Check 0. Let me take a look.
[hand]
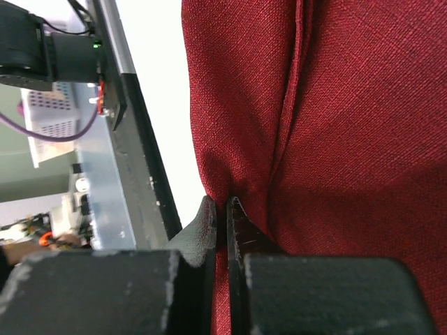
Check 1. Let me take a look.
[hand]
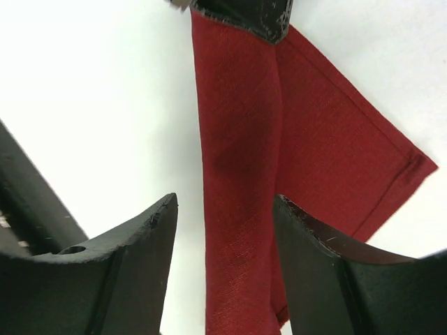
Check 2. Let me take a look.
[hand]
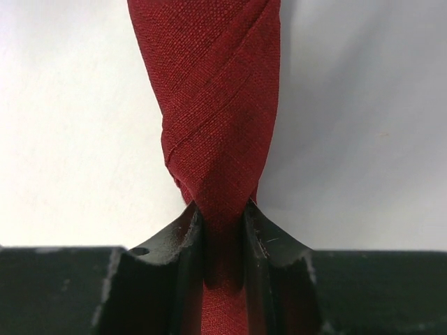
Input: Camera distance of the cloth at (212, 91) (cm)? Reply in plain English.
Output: 10.9 centimeters.
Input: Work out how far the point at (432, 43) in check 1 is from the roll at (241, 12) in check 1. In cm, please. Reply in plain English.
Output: Estimated: 15.6 centimeters.
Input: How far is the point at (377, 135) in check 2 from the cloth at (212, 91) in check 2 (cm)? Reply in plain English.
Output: About 7.8 centimeters apart.
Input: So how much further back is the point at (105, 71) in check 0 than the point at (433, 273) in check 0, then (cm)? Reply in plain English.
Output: About 27.9 centimeters.
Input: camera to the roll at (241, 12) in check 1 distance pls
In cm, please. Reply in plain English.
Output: Approximately 15.7 centimeters.
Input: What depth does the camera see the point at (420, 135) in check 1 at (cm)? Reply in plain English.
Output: Close to 21.9 centimeters.
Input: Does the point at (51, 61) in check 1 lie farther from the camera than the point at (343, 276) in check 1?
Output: Yes.
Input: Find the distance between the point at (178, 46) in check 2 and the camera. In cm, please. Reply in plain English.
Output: 11.0 centimeters from the camera.
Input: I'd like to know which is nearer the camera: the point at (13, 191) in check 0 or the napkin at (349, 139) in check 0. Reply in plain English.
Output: The napkin at (349, 139) in check 0.
